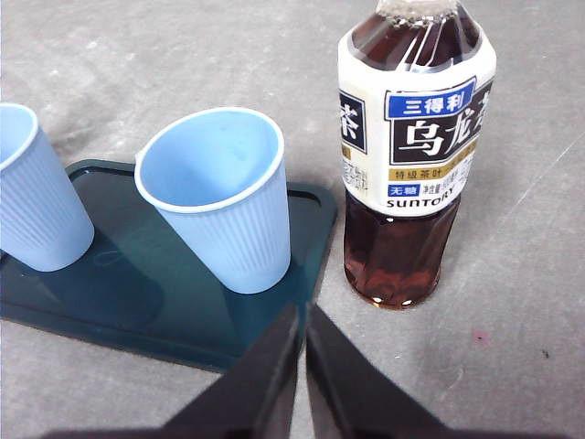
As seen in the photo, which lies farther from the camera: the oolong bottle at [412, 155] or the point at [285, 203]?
The point at [285, 203] is the more distant one.
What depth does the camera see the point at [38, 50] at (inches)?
Around 23.0 inches.
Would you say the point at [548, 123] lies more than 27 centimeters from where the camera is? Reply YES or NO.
YES.
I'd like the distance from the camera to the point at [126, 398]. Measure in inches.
10.4 inches.
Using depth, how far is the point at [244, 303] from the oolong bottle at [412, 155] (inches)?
~6.8 inches
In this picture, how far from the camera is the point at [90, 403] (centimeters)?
Roughly 26.3 centimeters from the viewpoint.
